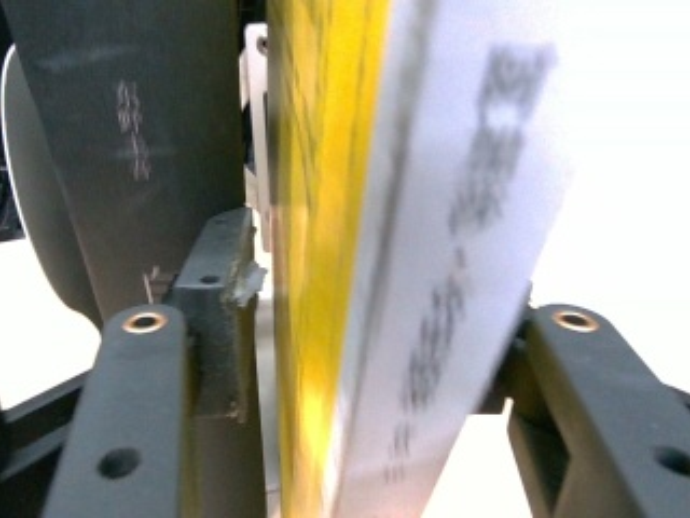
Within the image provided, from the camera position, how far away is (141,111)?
8.6 centimetres

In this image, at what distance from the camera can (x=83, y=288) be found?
12.1 centimetres

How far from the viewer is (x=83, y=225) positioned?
3.86 inches

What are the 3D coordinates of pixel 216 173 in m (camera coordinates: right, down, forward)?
(-0.028, -0.018, 0.099)

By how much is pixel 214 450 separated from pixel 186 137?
0.309 feet

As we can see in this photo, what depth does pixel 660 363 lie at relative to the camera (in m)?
0.268

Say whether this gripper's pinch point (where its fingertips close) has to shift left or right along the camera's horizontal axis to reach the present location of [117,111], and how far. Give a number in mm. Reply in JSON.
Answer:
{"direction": "left", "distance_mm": 43}

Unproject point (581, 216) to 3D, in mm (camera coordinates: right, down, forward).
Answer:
(174, -31, 363)

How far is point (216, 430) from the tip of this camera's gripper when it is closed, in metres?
0.064

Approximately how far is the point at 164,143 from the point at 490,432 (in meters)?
0.202

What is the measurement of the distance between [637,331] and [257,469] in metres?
0.238

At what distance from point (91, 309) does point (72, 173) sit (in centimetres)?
4.7

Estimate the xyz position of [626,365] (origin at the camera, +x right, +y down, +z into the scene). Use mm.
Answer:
(38, 15, 68)

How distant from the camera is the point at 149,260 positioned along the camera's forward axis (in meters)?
0.104

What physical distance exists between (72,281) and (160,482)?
0.303 ft

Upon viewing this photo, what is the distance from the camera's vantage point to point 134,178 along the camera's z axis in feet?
0.306

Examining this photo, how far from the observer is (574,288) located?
318mm

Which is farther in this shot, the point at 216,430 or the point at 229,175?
the point at 216,430

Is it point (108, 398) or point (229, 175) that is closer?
point (108, 398)

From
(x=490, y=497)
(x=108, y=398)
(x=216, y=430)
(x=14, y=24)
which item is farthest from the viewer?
(x=490, y=497)

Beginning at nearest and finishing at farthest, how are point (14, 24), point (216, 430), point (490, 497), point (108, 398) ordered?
point (108, 398)
point (14, 24)
point (216, 430)
point (490, 497)

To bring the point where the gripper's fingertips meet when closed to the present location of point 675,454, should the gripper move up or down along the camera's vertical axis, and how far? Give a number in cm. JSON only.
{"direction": "down", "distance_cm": 1.9}

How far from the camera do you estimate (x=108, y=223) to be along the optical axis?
9.8cm

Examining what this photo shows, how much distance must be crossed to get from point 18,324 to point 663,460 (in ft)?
1.039

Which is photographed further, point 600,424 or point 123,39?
point 123,39

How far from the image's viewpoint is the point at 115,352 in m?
0.063

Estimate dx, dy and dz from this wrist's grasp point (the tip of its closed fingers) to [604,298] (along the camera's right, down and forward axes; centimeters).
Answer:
(16.3, 2.3, 19.8)
